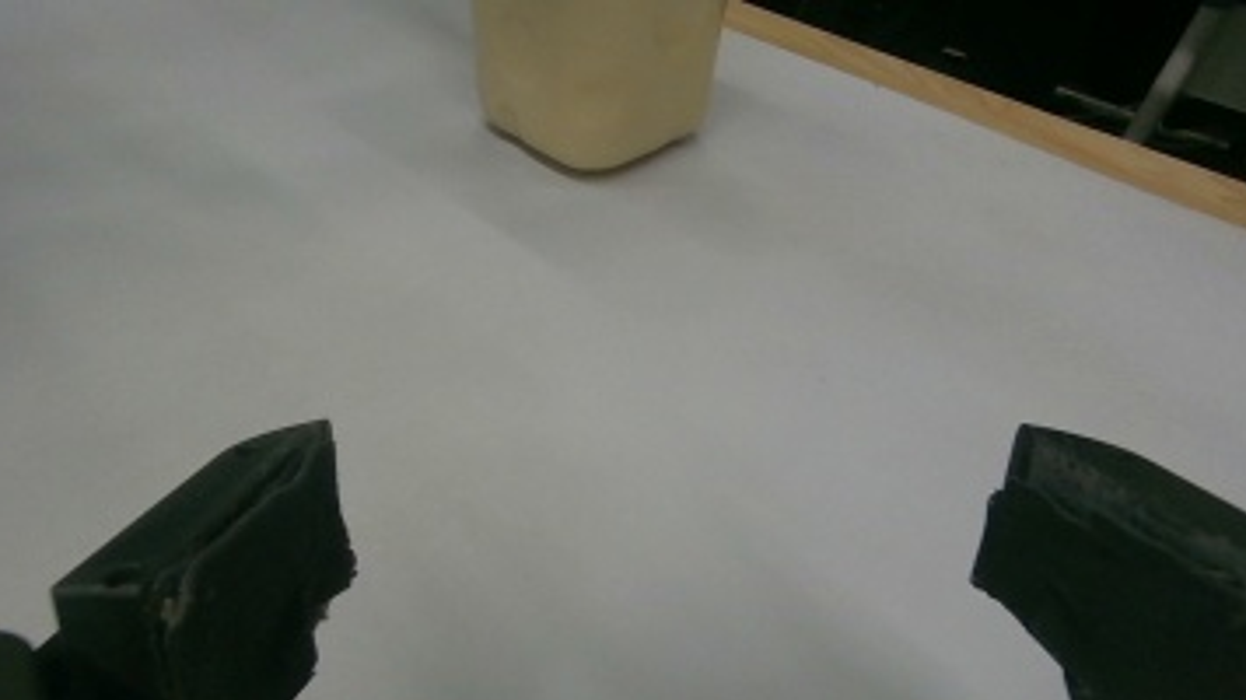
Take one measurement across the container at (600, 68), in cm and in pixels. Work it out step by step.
Actual span ≈ 9.8 cm
Edges: (477, 87), (708, 87)
Span in the image = 708 - 477 = 231 px
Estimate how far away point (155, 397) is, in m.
0.223
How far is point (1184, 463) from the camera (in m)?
0.225
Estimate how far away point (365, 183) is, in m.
0.308
